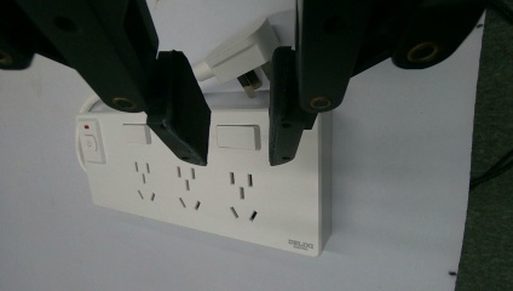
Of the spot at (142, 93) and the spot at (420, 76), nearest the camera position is the spot at (142, 93).
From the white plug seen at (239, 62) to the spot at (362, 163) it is 9 cm.
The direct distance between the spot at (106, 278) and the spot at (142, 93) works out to 33 cm.
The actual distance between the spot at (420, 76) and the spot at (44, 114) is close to 36 cm.
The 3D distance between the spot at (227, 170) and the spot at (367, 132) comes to 9 cm.
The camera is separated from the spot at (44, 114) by 29 cm.
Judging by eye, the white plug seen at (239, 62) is 14 cm from the camera.
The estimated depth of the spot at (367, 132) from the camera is 15 cm.
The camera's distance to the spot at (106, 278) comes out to 31 cm.
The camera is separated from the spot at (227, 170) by 17 cm.
